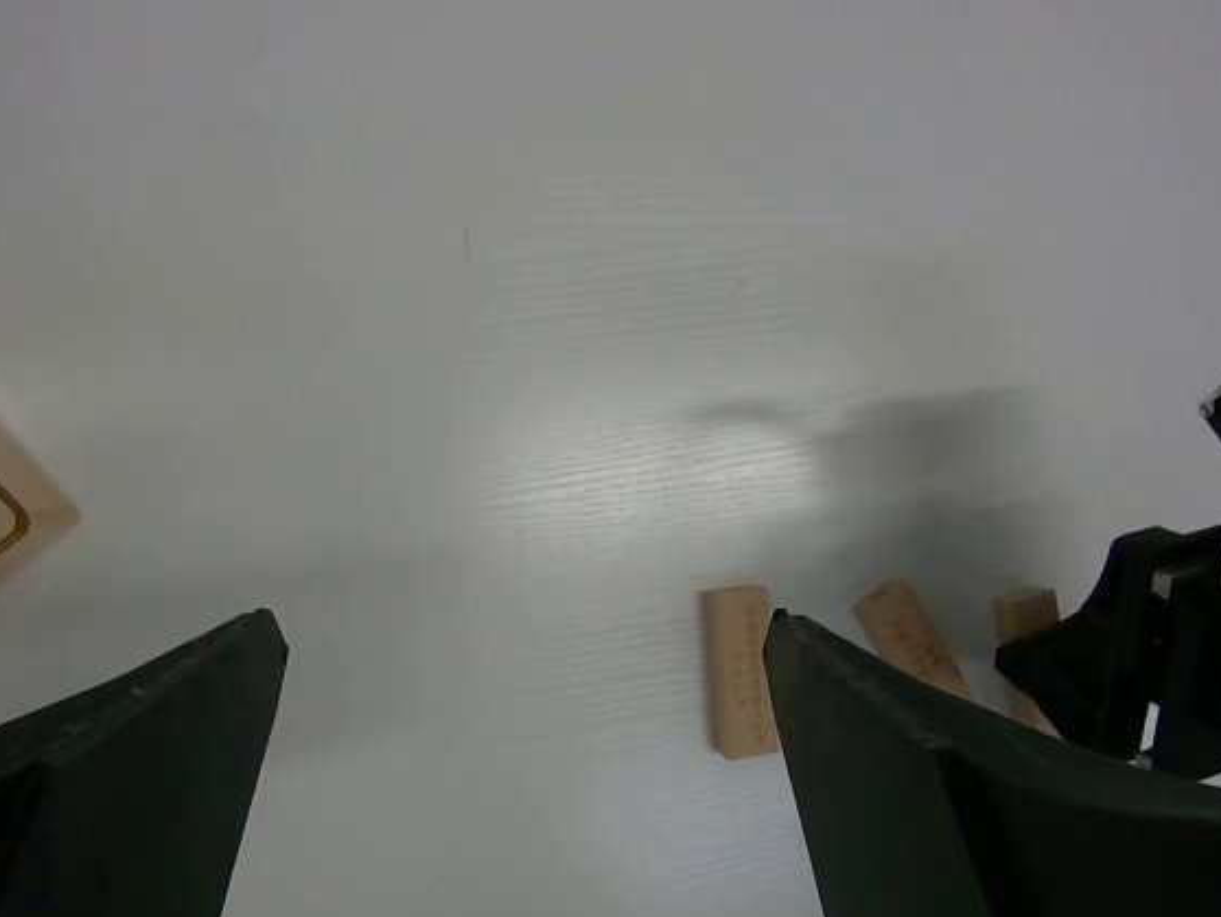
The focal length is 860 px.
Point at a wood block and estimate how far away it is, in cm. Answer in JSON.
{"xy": [736, 611], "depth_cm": 37.6}
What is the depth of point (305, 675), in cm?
34.8
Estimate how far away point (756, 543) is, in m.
0.388
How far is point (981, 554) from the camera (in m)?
0.414
